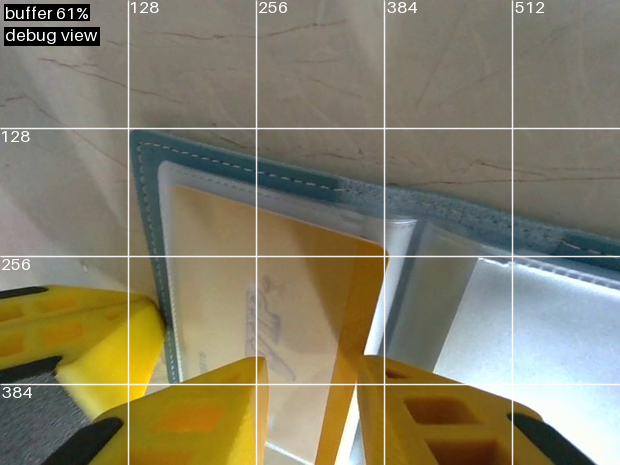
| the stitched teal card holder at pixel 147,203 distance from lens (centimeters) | 11 |
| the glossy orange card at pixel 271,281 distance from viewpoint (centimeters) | 10 |
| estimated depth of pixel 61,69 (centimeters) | 10 |
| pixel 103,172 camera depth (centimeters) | 12 |
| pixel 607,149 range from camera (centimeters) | 6 |
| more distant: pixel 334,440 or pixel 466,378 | pixel 334,440 |
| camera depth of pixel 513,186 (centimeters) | 7 |
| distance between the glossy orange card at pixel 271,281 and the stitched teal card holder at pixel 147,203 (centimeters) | 5 |
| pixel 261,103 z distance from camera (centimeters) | 9 |
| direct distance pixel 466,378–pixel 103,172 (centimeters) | 12 |
